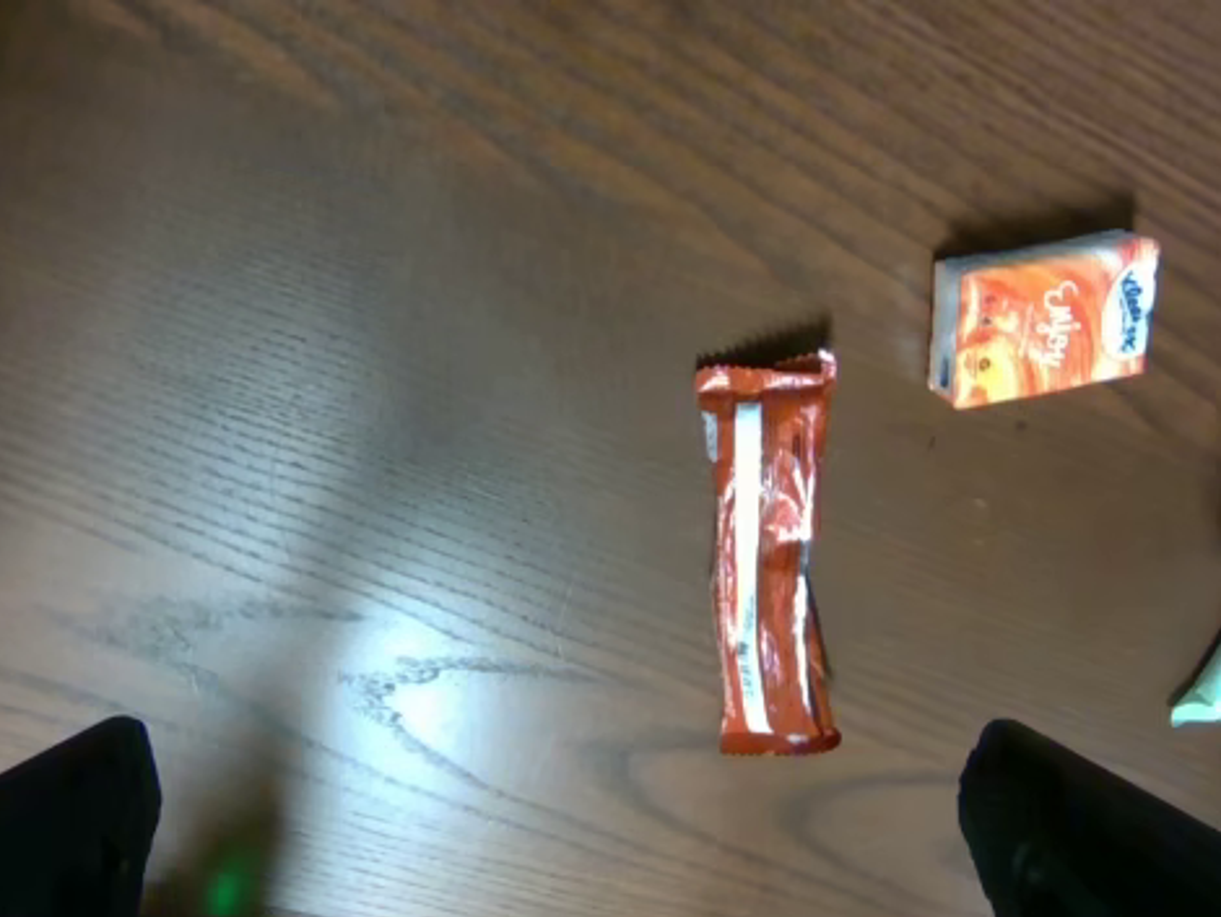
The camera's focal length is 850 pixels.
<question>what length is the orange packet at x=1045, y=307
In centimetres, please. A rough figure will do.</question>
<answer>7 centimetres</answer>
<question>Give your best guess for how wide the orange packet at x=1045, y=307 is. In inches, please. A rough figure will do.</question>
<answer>2 inches</answer>
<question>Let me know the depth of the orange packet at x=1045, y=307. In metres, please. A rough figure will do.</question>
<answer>0.30 metres</answer>
